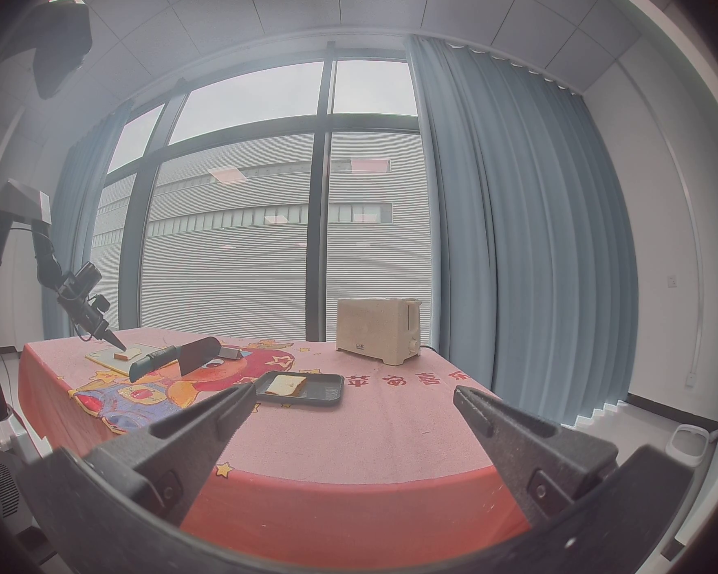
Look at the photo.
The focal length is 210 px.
Determine the additional camera distance of the cream toaster seen at (377, 330) over the dark tray seen at (324, 389). 7.0 inches
Who's farther from the camera here, the point at (220, 440) or the point at (191, 260)? The point at (191, 260)
Let me know the depth of the point at (203, 315). 43.4 inches
what's the real distance the dark tray seen at (324, 389) to the cream toaster seen at (377, 330) 8.7 inches
Distance of the point at (413, 389) relative to the point at (191, 260)? 56.0 inches
